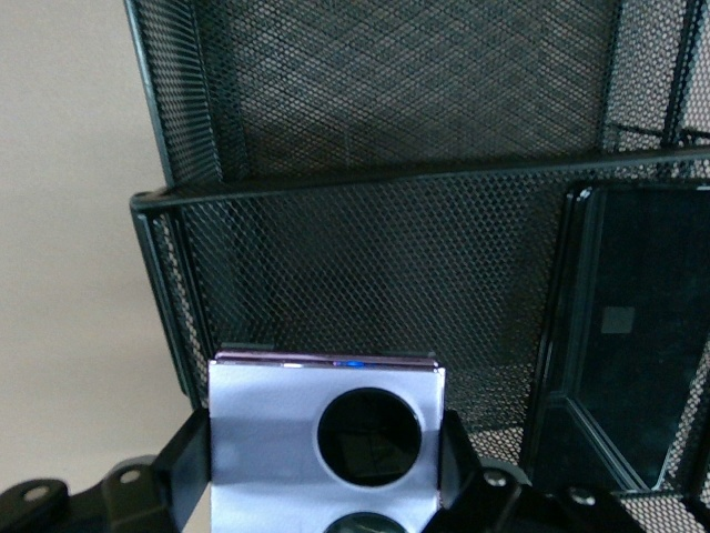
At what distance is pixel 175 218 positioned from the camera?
0.479 feet

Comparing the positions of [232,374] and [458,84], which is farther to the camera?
[458,84]

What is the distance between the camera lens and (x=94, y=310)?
307mm

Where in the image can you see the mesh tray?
[334, 189]

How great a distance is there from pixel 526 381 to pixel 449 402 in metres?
0.04

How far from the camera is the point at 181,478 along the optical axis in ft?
0.40

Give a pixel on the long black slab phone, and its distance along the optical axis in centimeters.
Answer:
[638, 334], 18.4 centimeters

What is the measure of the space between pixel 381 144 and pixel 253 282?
0.15 meters

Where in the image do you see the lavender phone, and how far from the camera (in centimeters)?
(267,434), 13.6 centimeters

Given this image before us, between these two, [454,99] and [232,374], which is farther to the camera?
[454,99]

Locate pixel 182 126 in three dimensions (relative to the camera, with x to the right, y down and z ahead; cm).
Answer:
(-7.2, -5.8, 17.5)

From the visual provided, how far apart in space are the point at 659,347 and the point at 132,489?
20.5 centimetres

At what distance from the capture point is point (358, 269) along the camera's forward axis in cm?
18.1

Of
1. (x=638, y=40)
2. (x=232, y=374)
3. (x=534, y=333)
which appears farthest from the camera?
(x=638, y=40)

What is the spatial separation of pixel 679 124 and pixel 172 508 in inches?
11.01

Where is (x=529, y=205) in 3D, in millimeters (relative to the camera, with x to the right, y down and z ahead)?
(69, -25, 171)

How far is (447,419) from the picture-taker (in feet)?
0.46

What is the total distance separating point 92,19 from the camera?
244 millimetres

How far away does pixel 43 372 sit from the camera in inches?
12.63

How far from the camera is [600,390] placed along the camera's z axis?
19.4cm
